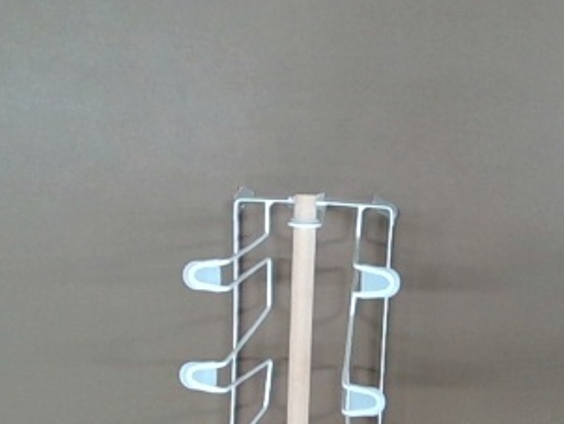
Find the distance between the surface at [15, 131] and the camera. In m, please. 0.633
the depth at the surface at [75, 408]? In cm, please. 64.6
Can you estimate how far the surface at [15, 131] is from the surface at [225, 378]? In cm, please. 27.1
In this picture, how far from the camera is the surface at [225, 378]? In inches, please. 24.7
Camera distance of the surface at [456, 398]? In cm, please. 61.5
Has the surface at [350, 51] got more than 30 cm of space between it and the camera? Yep.
